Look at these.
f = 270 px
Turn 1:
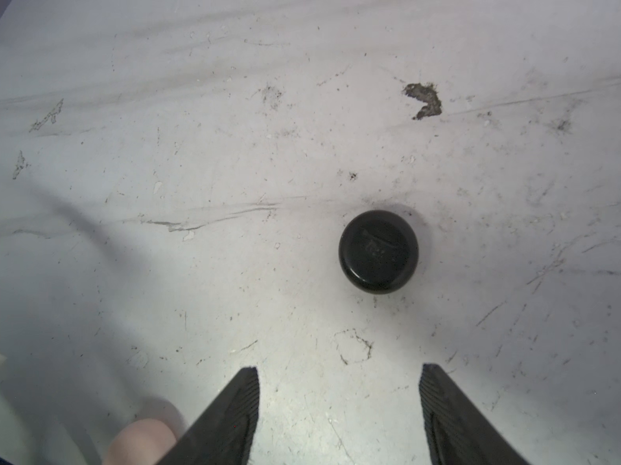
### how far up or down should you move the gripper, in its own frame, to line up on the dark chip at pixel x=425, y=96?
up 0.081 metres

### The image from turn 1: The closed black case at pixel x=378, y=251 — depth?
around 0.159 metres

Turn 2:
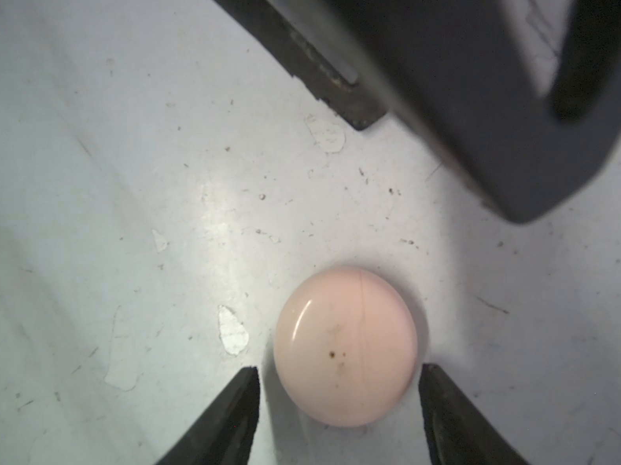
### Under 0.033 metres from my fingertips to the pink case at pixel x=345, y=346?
yes

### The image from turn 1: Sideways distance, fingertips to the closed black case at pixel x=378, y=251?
right 0.027 metres

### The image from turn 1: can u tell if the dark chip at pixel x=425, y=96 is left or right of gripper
right

